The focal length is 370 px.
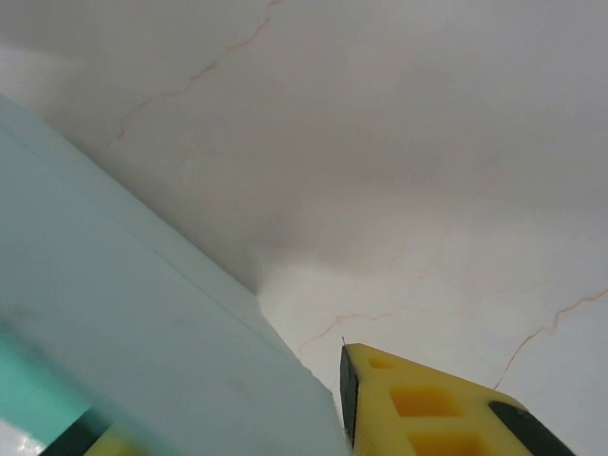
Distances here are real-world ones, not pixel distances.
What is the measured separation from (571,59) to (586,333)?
0.180 m

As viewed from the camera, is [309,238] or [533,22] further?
[533,22]

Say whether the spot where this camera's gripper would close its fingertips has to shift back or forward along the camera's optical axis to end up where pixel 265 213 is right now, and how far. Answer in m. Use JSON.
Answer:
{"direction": "forward", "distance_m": 0.124}

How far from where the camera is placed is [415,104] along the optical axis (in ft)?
0.761

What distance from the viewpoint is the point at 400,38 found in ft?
0.765

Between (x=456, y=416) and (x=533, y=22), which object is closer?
(x=456, y=416)

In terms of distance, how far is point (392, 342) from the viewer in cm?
22.1

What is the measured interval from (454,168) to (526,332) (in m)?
0.112

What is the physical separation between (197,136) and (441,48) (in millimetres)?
163

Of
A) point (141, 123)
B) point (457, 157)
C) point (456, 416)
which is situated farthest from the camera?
point (457, 157)

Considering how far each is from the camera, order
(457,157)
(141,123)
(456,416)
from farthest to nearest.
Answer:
(457,157)
(141,123)
(456,416)

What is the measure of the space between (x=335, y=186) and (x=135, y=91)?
0.128m

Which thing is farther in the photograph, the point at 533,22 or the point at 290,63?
the point at 533,22

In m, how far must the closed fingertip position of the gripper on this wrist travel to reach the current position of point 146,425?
0.044

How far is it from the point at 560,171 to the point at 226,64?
8.73 inches

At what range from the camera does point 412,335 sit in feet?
0.732

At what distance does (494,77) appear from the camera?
0.784ft

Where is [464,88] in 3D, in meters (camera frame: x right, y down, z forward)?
(0.103, -0.089, 0.236)

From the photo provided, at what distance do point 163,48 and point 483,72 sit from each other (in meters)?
0.198

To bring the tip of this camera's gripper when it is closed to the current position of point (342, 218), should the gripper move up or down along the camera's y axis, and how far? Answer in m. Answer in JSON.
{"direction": "up", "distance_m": 0.040}

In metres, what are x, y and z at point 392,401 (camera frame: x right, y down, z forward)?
(0.017, 0.032, 0.068)

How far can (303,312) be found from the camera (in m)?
0.217

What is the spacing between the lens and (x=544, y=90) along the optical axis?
0.243 m

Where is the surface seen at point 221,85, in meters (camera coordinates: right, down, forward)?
(-0.047, -0.084, 0.219)

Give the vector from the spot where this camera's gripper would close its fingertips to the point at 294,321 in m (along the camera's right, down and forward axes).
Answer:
(-0.006, 0.020, 0.122)

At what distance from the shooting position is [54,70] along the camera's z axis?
0.208 m

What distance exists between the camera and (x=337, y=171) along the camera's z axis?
0.224 m
